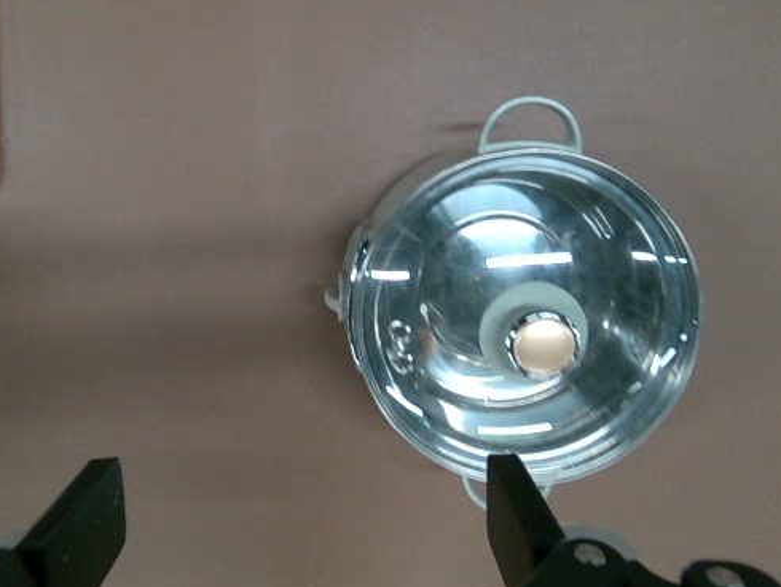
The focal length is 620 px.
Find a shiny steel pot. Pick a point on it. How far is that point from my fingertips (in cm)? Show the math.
Where the fingertips would meet: pixel (305, 466), depth: about 16.4 cm
Shiny steel pot: pixel (514, 299), depth: about 40.0 cm
Forward = object depth - fingertip depth = 40.0 - 16.4 = 23.6 cm
Right of the fingertips: about 11.9 cm
Down from the fingertips: about -2.3 cm
Total distance = sqrt(forward^2 + right^2 + down^2) = sqrt(23.6^2 + 11.9^2 + (-2.3)^2) = 26.5 cm
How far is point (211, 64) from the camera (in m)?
0.548
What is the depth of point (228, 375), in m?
0.585
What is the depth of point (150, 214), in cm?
56.8
